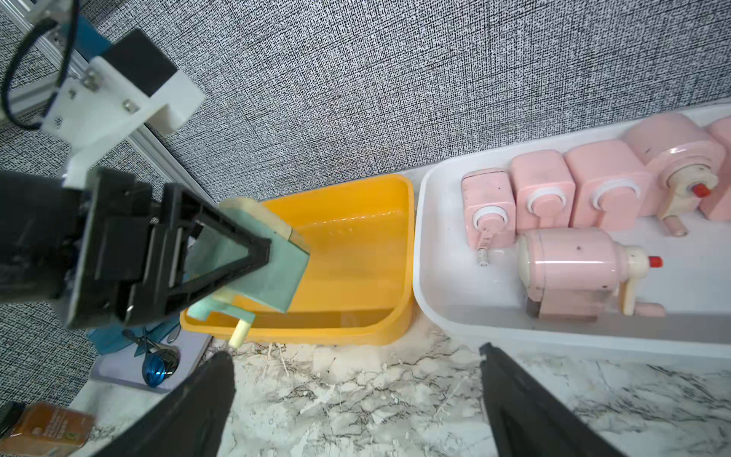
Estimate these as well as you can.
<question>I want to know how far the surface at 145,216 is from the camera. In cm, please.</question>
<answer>13.0</answer>
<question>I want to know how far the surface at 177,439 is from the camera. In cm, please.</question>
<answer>6.9</answer>
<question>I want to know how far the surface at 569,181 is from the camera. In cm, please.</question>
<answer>27.1</answer>
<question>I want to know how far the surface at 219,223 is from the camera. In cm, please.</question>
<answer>15.2</answer>
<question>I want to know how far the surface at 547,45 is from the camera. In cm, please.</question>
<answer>39.2</answer>
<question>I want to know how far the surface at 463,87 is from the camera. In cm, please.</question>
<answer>45.7</answer>
